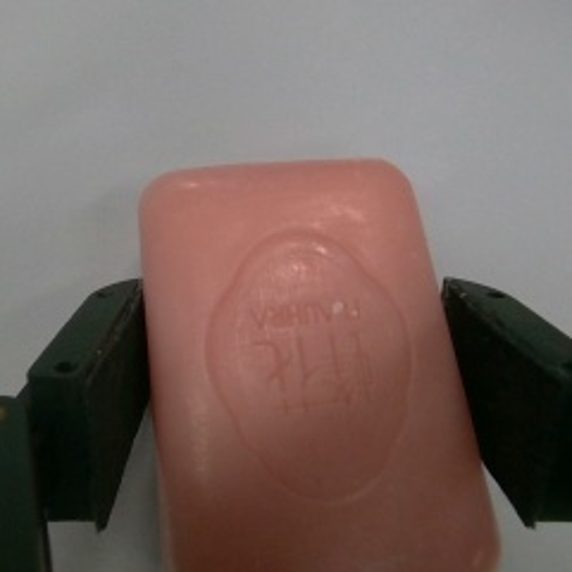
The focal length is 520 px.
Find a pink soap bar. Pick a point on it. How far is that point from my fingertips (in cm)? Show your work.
Where the fingertips would meet: at (282, 320), depth ≈ 11.4 cm
Pink soap bar: at (320, 475), depth ≈ 7.5 cm
Ahead = object depth - fingertip depth = 7.5 - 11.4 = -3.9 cm
Right of the fingertips ≈ 0.2 cm
Down from the fingertips ≈ 2.0 cm
Straight-line distance = √(ahead² + right² + down²) = √((-3.9)² + 0.2² + 2.0²) = 4.4 cm
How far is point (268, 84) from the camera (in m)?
0.133
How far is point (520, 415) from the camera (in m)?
0.074
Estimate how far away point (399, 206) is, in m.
0.088
